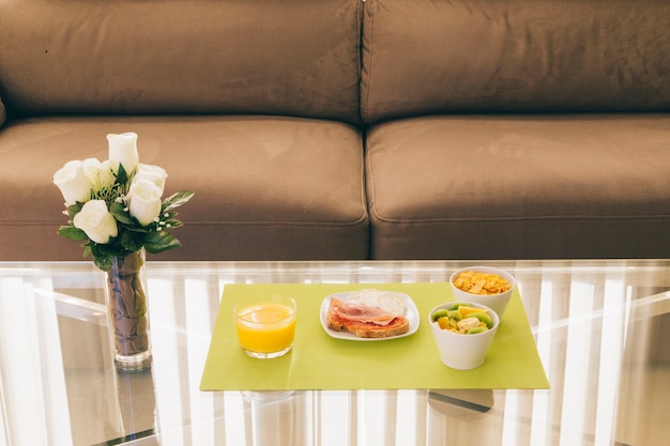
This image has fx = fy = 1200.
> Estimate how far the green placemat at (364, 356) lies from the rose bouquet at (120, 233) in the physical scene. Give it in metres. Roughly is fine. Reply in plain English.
The vector from the rose bouquet at (120, 233) to the green placemat at (364, 356) has a length of 0.4 metres.
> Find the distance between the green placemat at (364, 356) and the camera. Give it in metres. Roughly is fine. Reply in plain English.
From the lens, the green placemat at (364, 356) is about 1.6 metres away.
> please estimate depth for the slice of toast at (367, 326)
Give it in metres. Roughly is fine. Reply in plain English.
The slice of toast at (367, 326) has a depth from the camera of 1.6 metres.
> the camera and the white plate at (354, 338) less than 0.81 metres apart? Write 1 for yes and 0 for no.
0
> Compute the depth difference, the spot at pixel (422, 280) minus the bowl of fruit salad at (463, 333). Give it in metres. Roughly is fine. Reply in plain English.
From the camera, the spot at pixel (422, 280) is more distant than the bowl of fruit salad at (463, 333) by 0.3 metres.
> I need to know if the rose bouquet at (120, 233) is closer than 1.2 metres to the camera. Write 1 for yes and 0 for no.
0
